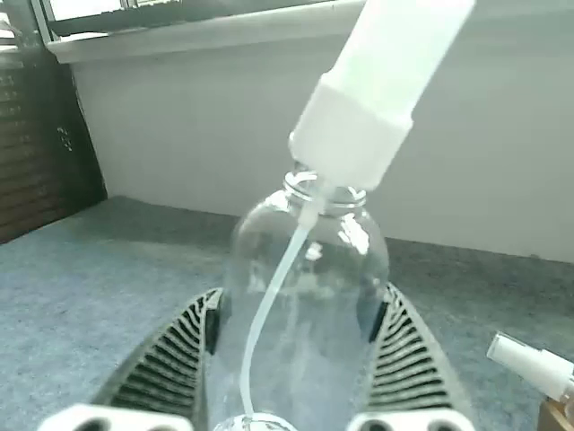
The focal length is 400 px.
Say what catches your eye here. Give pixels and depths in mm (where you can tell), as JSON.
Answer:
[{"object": "bottle", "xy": [309, 260], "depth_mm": 100}, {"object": "window", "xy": [162, 12]}]

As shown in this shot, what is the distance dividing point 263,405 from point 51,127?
28.28 inches

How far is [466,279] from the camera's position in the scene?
1.380ft

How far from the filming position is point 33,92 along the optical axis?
0.647m

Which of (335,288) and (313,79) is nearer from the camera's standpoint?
(335,288)

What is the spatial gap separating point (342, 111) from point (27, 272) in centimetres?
59.0

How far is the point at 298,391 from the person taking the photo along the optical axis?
0.397ft

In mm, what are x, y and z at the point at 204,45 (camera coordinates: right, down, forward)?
(-120, -218, 519)

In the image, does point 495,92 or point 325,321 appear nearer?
point 325,321

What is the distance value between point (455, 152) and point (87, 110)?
2.083 ft

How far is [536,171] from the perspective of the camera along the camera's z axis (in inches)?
16.17

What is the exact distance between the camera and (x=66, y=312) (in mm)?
440

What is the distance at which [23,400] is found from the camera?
0.327 metres

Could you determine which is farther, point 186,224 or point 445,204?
point 186,224

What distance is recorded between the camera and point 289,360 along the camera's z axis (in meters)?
0.115

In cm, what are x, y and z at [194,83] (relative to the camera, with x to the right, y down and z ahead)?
(-15.0, -19.1, 58.8)

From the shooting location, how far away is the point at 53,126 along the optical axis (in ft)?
2.241
